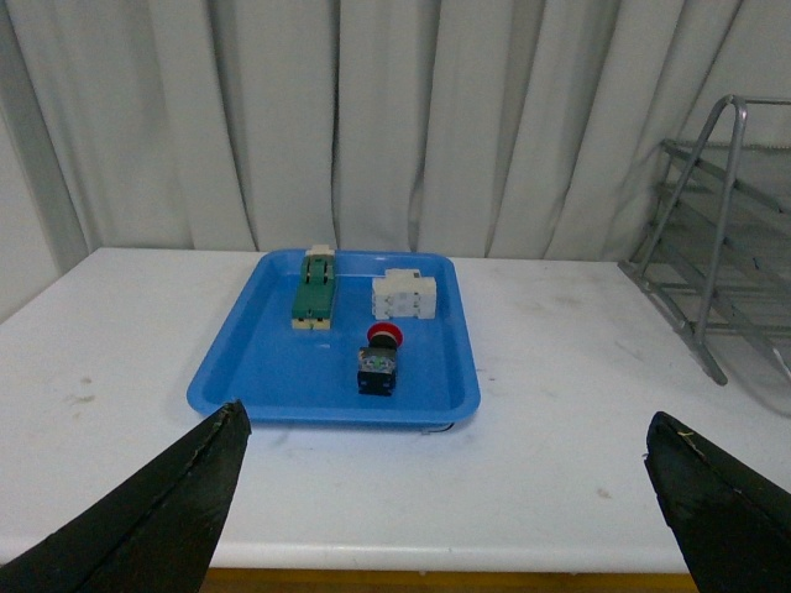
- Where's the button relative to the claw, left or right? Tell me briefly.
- Relative to the gripper, the button is on the left.
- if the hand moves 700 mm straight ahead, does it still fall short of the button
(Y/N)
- N.
